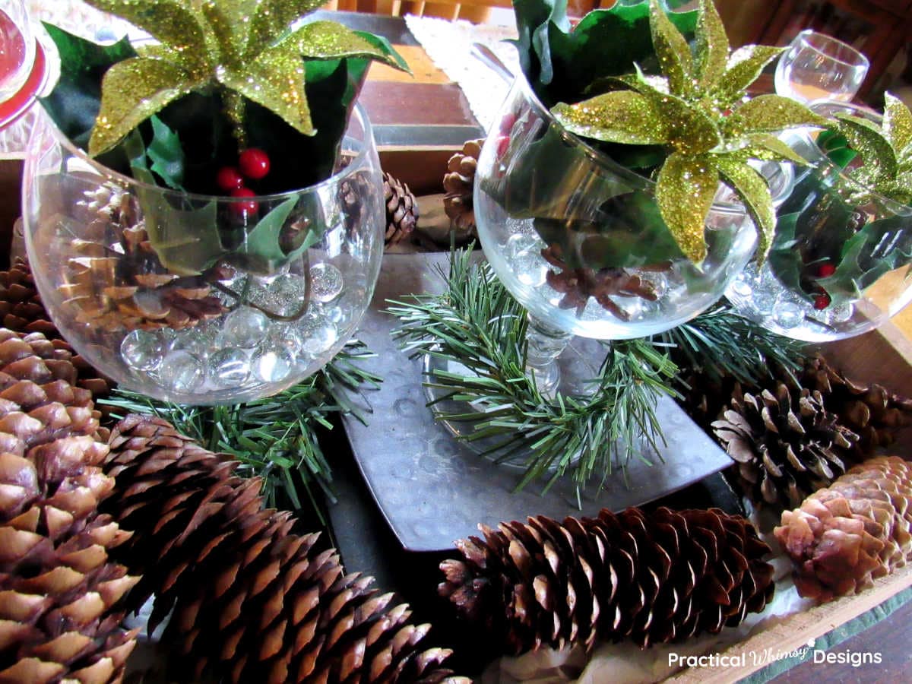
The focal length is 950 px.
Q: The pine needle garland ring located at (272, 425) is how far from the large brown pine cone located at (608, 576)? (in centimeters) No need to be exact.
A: 15cm
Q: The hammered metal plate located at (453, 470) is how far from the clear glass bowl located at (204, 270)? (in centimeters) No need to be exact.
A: 14cm
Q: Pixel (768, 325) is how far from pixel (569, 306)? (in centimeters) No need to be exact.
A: 14cm
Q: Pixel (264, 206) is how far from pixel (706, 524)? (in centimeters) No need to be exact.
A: 22cm
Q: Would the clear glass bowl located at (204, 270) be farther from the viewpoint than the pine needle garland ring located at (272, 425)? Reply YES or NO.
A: NO
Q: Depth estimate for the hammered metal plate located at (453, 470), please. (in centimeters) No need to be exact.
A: 40cm
